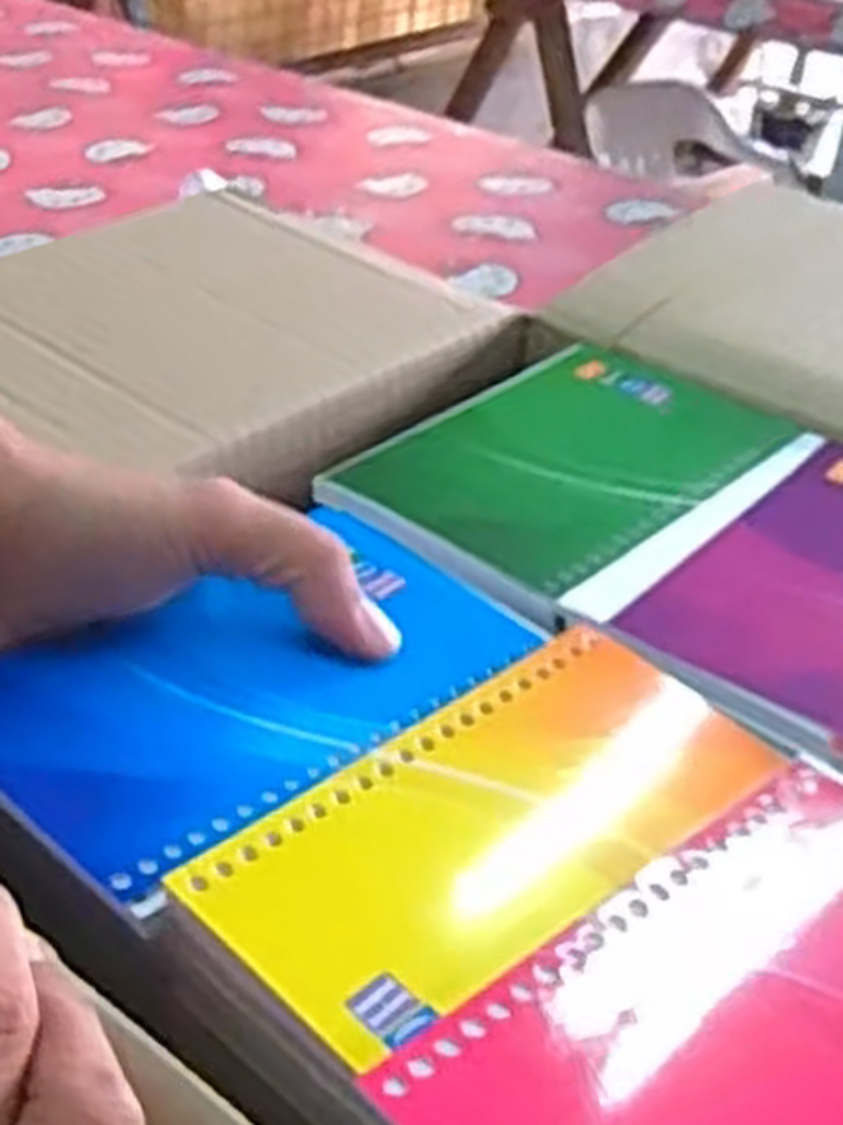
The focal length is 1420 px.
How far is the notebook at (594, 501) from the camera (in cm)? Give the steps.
Edge pixels: (316, 494), (818, 440)
True size ≈ 14.3 cm
Size in the image = √((818 − 316)² + (494 − 440)²) = 505 px
Depth = focal length × true size ÷ size in the image = 1420 × 14.3 ÷ 505 = 40.2 cm
